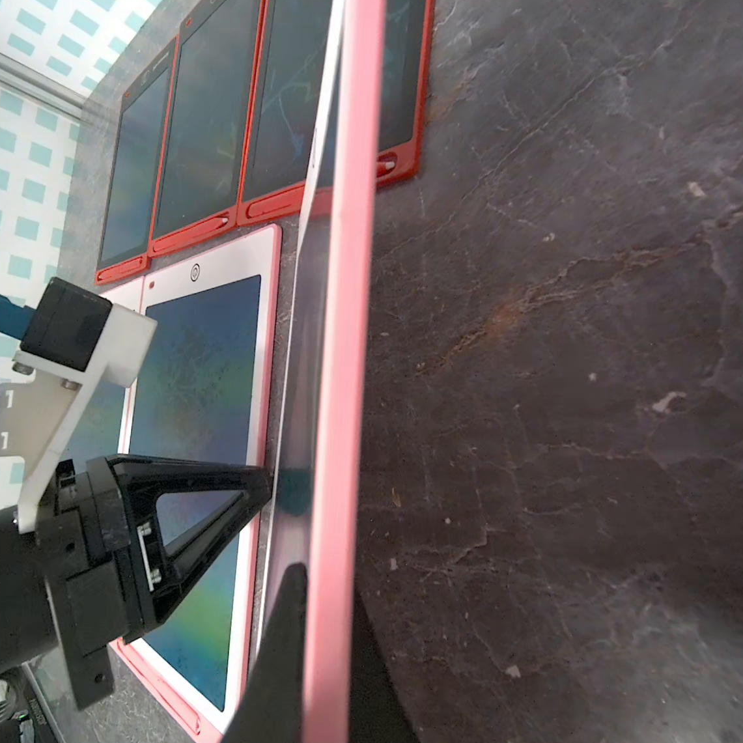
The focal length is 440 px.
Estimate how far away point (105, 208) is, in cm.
52.3
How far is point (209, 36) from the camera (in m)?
0.382
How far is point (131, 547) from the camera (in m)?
0.172
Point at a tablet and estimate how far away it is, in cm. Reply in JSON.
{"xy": [145, 102], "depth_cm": 47.5}
